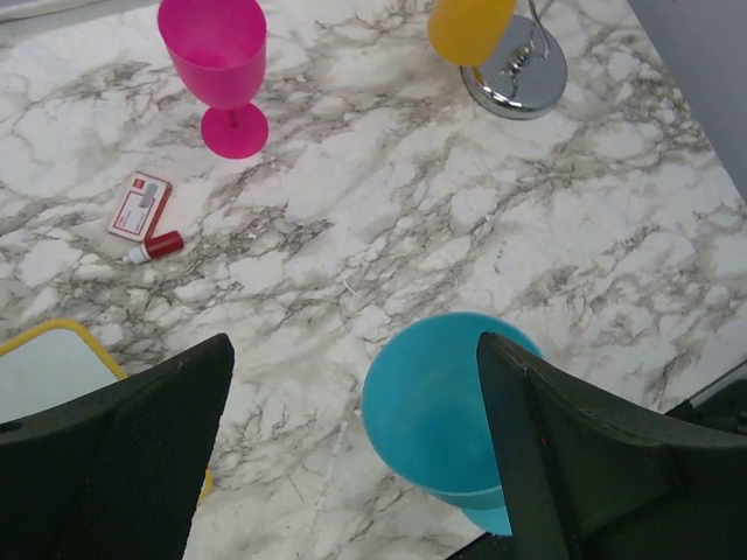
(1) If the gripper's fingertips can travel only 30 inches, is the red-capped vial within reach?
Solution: yes
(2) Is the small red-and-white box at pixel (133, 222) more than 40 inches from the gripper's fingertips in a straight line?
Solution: no
